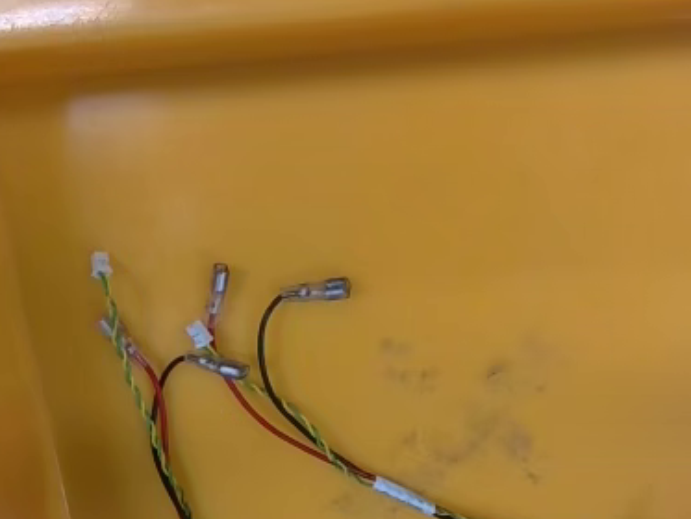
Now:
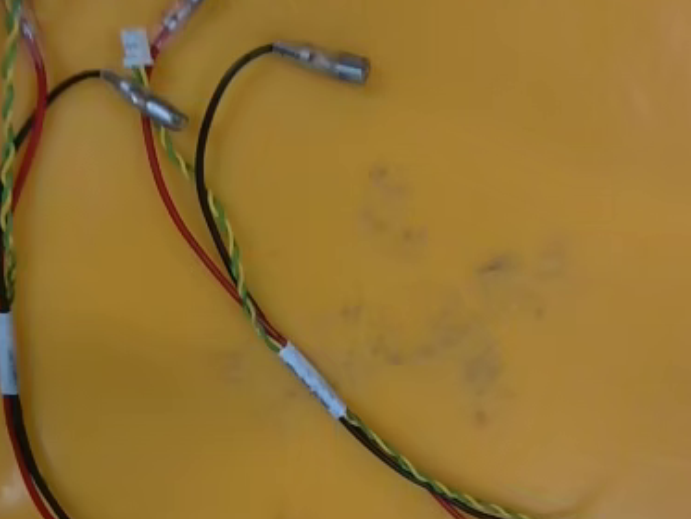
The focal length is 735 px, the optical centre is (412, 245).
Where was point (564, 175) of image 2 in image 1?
[512, 293]
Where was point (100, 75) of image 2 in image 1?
[185, 358]
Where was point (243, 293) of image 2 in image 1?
[332, 456]
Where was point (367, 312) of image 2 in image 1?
[420, 436]
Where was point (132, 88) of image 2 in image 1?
[207, 360]
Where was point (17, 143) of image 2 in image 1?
[154, 419]
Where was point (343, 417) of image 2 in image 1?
[435, 513]
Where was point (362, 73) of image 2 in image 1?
[343, 289]
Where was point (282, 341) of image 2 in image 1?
[372, 478]
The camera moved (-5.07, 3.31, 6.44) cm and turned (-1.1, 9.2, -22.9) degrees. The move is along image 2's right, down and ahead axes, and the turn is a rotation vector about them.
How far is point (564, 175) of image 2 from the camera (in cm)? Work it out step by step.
In image 1: (512, 293)
Lens distortion: small
Corrected for the turn = (512, 293) rotated by (1.1, -9.2, 22.9) degrees = (373, 291)
Parallax in x = 373 − 564 = -191 px
Pixels from centre = 373 − 412 = -39 px
Depth = (focal length × move right − pixels from centre × move ahead) / parallax = (735 × (-5.07) − (-39) × 6.44) / (-191) = (-3726.45 − (-251.16)) / (-191) = -3475.29 / (-191) = 18.2 cm
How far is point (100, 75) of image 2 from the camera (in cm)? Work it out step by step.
In image 1: (185, 358)
Lens distortion: small
Corrected for the turn = (185, 358) rotated by (1.1, -9.2, 22.9) degrees = (25, 223)
Parallax in y = 223 − 75 = 148 px
Pixels from centre = 223 − 245 = -22 px
Depth = (focal length × move down − pixels from centre × move ahead) / parallax = (735 × 3.31 − (-22) × 6.44) / 148 = (2432.85 − (-141.68)) / 148 = 2574.53 / 148 = 17.4 cm
